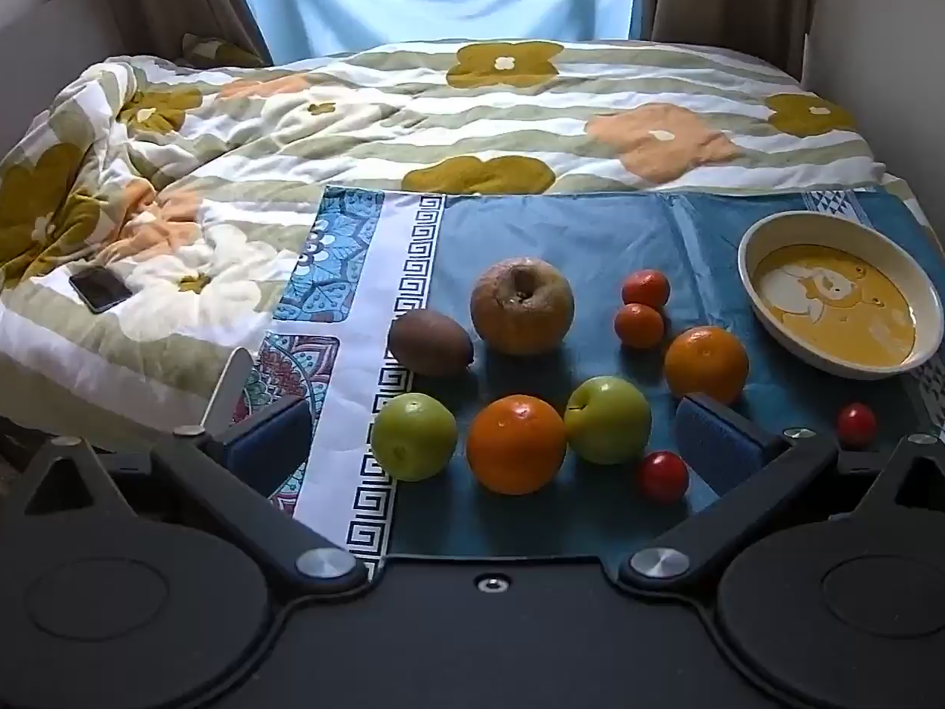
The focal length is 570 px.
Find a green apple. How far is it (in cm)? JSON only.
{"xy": [606, 415], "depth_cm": 32.9}
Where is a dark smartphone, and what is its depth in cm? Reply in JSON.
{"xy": [99, 288], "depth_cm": 77.8}
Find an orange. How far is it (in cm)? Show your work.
Location: (517, 435)
Edge pixels: (516, 394), (516, 494)
Apparent span = 494 - 394 = 100 px
Real span ≈ 6.0 cm
Distance from the camera = focal length × real span / apparent span = 570 × 6.0 / 100 = 34.2 cm
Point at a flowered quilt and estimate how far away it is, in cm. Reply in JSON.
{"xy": [167, 175], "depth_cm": 102.4}
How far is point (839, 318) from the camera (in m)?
0.421
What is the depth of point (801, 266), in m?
0.472
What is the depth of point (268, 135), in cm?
111.0
